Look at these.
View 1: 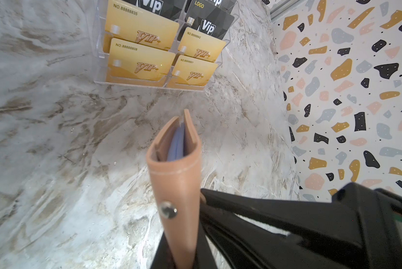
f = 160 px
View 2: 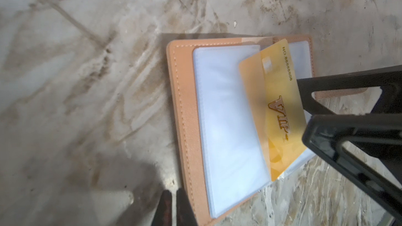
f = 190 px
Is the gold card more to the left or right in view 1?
Left.
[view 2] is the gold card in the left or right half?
Right.
